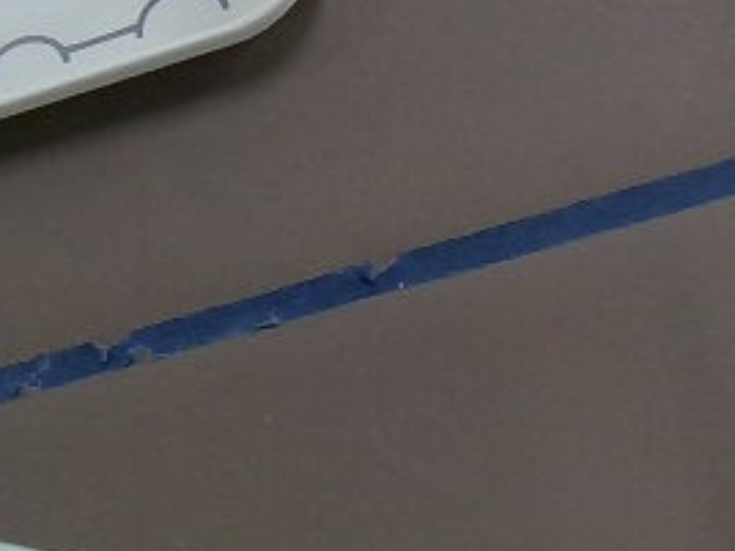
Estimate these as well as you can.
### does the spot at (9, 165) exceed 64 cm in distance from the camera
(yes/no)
No

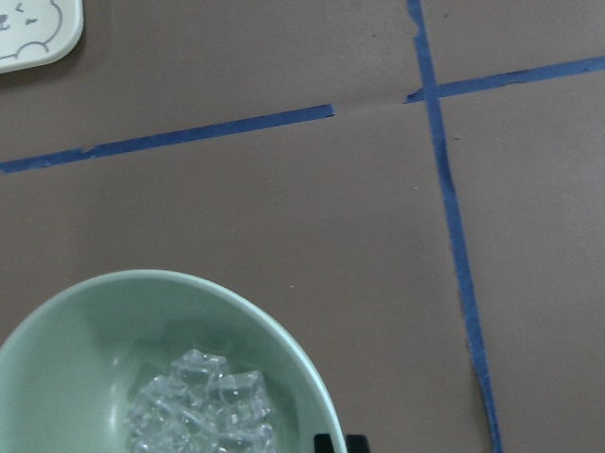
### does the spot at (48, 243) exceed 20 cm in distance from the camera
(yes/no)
Yes

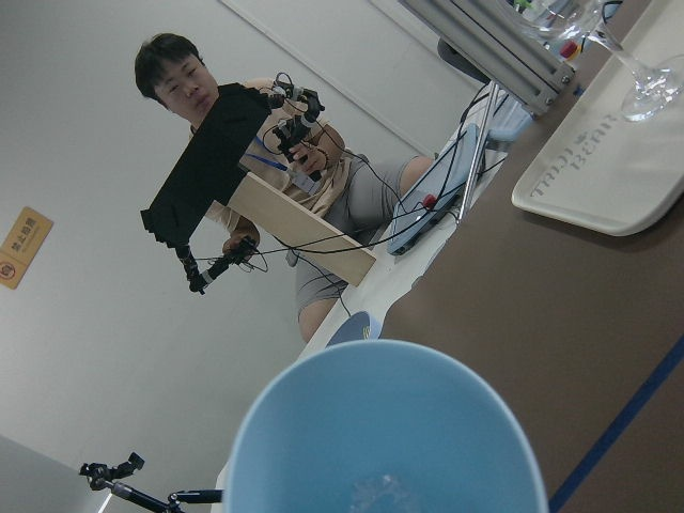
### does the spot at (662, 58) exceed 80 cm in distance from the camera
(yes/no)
No

